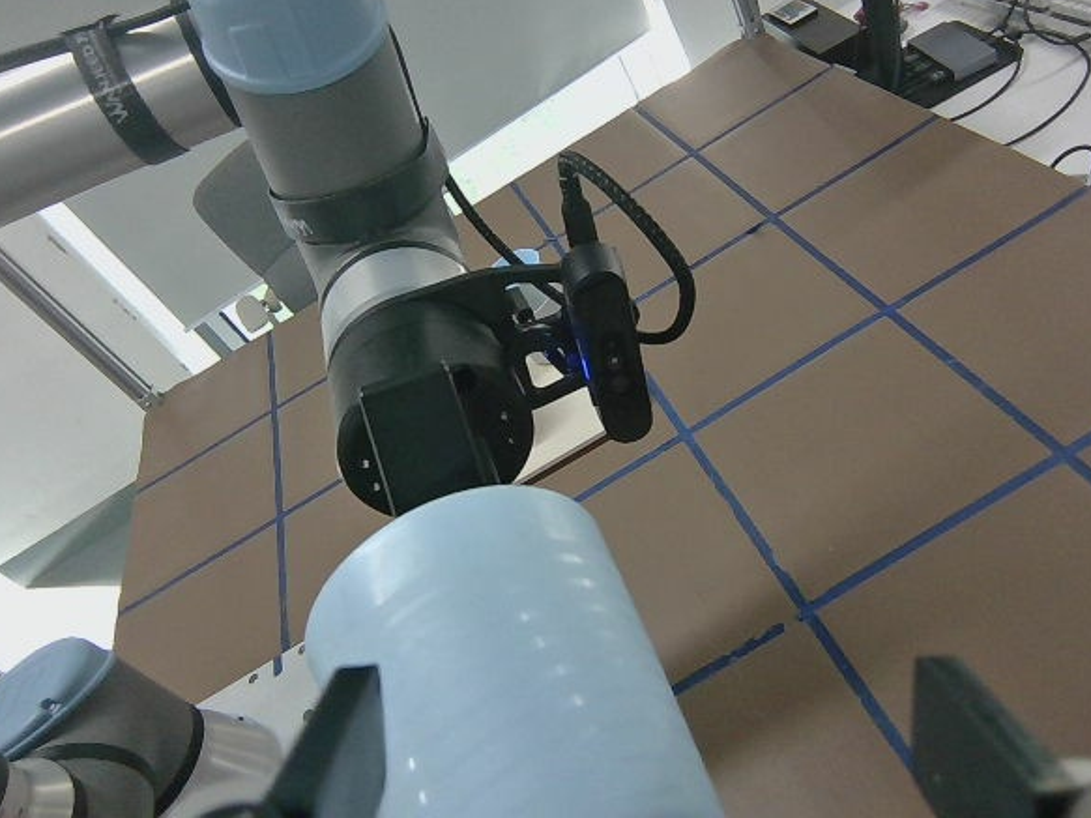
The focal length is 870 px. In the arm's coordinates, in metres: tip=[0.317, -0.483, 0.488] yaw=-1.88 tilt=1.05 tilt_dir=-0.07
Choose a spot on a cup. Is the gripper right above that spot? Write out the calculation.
Cup: at (508, 669)
Where the gripper would land: (717, 784)
Gap right in the picture: about -0.036 m
Gap up in the picture: about 0.020 m
Picture right, in the arm's axes = (cos(yaw), sin(yaw)) = (cos(-1.88), sin(-1.88)) = (-0.304, -0.953)
Picture up, in the arm's axes = (-sin(yaw), cos(yaw)) = (0.953, -0.304)
Move = gap right * picture right + gap up * picture up = -0.036 * (-0.304, -0.953) + 0.020 * (0.953, -0.304) = (0.030, 0.028) m
New position = tip + move = (0.317, -0.483) + (0.030, 0.028) = (0.347, -0.455) m
Distance to move = sqrt(0.030^2 + 0.028^2) = 0.041 m
Lined up (within 0.02 m)? 0.041 >= 0.02, so no
